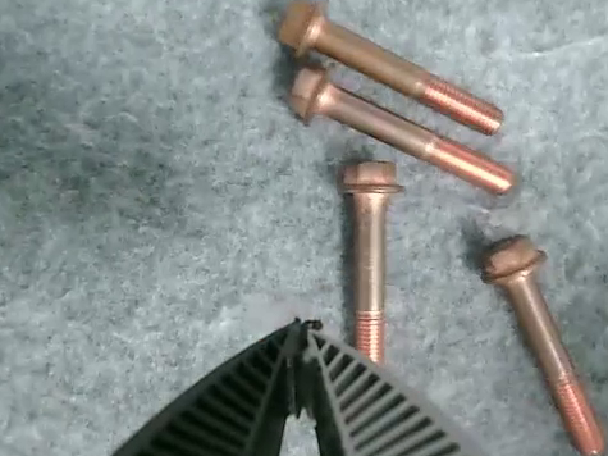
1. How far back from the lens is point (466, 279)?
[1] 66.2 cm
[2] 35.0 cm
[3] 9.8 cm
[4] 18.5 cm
4
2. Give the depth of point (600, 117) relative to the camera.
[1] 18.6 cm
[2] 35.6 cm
1
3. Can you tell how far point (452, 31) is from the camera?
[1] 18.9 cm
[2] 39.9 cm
1
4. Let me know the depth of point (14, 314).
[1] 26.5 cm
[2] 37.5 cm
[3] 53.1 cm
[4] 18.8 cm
4
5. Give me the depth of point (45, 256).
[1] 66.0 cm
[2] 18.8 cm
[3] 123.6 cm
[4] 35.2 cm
2
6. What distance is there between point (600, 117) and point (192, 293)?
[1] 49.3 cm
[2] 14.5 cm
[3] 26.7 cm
2
